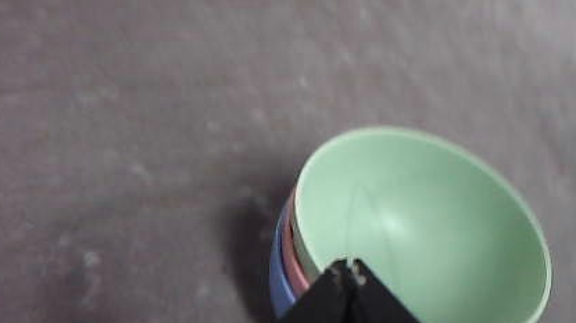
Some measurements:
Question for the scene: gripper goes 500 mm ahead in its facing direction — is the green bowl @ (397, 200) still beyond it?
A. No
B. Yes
A
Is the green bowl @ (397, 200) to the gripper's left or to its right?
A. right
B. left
A
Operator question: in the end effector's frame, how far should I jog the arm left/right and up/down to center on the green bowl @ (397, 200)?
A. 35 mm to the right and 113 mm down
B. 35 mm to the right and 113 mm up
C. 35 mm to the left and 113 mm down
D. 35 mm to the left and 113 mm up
A
